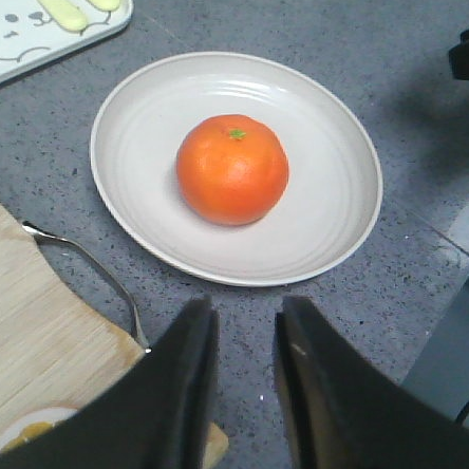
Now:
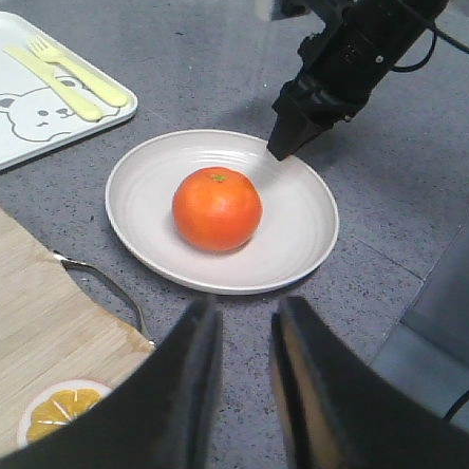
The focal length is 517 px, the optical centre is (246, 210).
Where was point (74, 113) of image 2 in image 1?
[51, 19]
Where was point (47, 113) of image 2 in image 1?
[16, 18]
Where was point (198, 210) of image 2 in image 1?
[208, 178]
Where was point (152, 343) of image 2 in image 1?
[148, 351]
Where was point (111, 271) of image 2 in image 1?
[99, 247]
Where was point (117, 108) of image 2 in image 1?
[107, 13]
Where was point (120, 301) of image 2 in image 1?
[110, 288]
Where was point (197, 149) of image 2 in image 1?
[207, 77]
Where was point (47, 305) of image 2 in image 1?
[16, 302]
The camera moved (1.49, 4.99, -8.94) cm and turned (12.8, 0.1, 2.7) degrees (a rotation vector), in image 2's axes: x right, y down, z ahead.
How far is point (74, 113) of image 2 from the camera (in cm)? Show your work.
In image 1: (51, 19)
Lens distortion: small
Without the rotation = (51, 19) rotated by (-12.8, -0.1, -2.7) degrees = (54, 151)
Shift in y = 151 − 113 = 38 px
Pixels from centre = 151 − 210 = -59 px
Depth = (focal length × move down − pixels from centre × move ahead) ÷ shift = (517 × 4.99 − (-59) × (-8.94)) ÷ 38 = (2579.83 − 527.46) ÷ 38 = 2052.37 ÷ 38 = 54.0 cm
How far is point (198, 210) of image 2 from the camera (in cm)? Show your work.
In image 1: (208, 178)
Lens distortion: small
Without the rotation = (208, 178) rotated by (-12.8, -0.1, -2.7) degrees = (208, 296)
Shift in y = 296 − 210 = 86 px
Pixels from centre = 296 − 210 = 86 px
Depth = (focal length × move down − pixels from centre × move ahead) ÷ shift = (517 × 4.99 − 86 × (-8.94)) ÷ 86 = (2579.83 − (-768.84)) ÷ 86 = 3348.67 ÷ 86 = 38.9 cm
